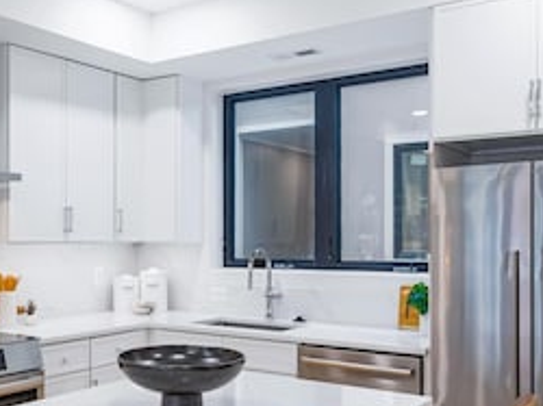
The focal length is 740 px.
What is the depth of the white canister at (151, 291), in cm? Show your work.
Edges: (153, 267), (153, 315)
Actual size: about 30.6 cm
Size in pixels = 315 - 267 = 48 px
Distance = focal length * actual size / size in pixels = 740 * 30.6 / 48 = 471.8 cm
